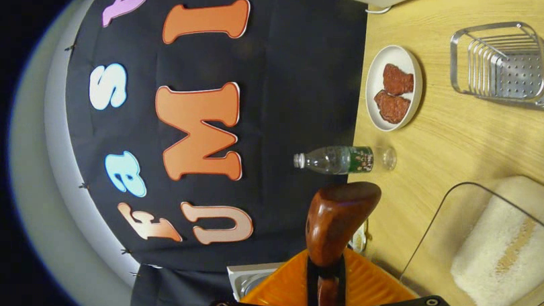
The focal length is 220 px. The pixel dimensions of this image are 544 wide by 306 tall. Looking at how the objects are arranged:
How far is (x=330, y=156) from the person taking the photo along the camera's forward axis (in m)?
0.41

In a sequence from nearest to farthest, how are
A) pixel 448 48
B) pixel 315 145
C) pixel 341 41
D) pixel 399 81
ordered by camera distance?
pixel 448 48, pixel 399 81, pixel 341 41, pixel 315 145

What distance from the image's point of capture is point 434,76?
0.28m

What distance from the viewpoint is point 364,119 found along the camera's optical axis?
0.62 metres

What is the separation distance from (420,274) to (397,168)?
29.0cm

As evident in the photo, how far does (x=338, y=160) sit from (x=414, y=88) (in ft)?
0.71

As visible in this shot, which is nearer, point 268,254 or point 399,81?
point 399,81

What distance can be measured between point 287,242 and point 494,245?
0.99 meters

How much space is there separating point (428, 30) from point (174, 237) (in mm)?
1317

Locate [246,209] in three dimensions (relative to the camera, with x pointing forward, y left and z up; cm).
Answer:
(86.9, 11.2, -26.4)

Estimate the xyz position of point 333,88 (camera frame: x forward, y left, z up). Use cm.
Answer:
(66.3, -19.5, 24.2)

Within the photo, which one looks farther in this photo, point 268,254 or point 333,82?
point 268,254

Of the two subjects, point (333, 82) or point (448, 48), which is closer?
point (448, 48)

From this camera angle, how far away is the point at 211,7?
553 mm

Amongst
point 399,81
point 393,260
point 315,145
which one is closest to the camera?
point 399,81

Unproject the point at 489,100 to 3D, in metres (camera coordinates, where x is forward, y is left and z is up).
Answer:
(0.167, -0.281, 0.084)

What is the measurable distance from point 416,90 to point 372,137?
27.1 cm

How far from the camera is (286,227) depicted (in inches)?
36.66

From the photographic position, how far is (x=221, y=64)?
63.7 centimetres

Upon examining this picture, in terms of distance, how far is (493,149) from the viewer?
168mm

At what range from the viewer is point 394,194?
45.2 cm

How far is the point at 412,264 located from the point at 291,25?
2.715 feet

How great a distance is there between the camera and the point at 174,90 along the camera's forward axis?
26.06 inches
